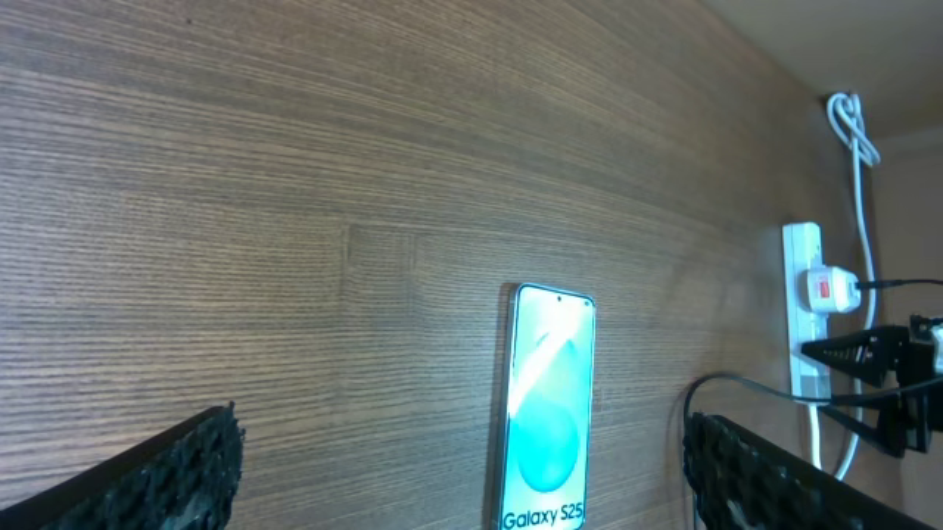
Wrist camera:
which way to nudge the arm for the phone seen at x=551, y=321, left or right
right

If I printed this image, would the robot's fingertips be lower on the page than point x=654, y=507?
nope

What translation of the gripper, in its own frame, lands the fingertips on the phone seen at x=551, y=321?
right 1.9 inches / down 3.4 inches / forward 7.0 inches

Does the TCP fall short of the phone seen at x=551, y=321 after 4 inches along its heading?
yep

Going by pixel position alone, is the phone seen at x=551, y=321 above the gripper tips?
yep

